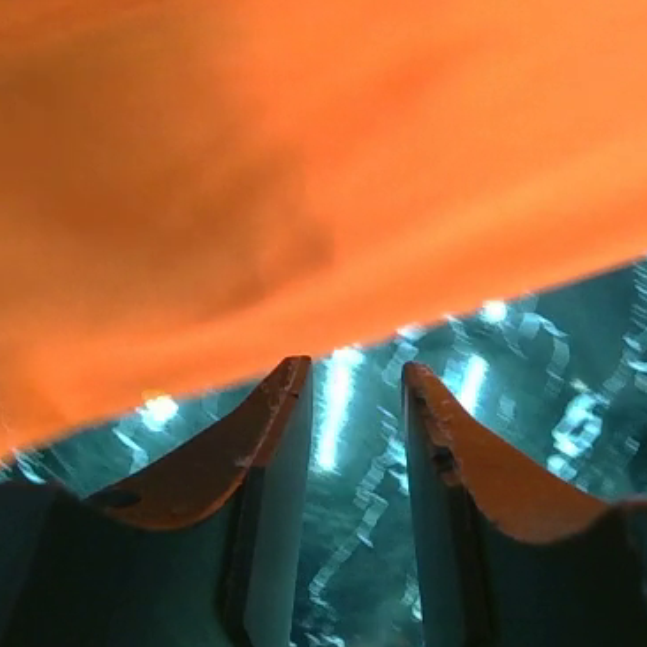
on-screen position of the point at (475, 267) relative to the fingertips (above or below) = above
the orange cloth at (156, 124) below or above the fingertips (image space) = above
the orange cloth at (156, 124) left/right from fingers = 3.7cm left
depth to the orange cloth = 12.9cm
